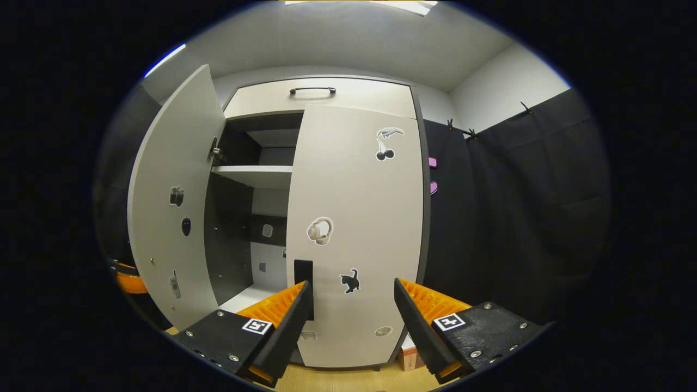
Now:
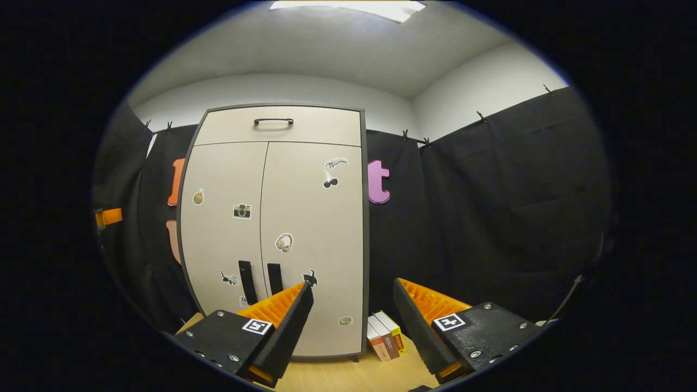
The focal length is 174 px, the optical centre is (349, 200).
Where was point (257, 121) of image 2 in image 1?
[293, 90]
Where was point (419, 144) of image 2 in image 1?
[465, 134]
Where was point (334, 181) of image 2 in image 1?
[389, 152]
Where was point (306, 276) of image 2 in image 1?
[345, 278]
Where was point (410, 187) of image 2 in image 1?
[459, 179]
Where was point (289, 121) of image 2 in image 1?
[331, 89]
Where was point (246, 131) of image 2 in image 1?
[281, 101]
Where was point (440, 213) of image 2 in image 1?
[488, 210]
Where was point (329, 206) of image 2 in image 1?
[382, 182]
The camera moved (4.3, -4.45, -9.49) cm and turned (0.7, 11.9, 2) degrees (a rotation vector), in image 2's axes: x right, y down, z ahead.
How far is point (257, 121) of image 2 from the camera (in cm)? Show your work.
In image 1: (293, 90)
Lens distortion: too large to triangulate
Estimated depth ≈ 39.3 cm
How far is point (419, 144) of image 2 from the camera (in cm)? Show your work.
In image 1: (465, 134)
Lens distortion: too large to triangulate
Estimated depth ≈ 117.6 cm
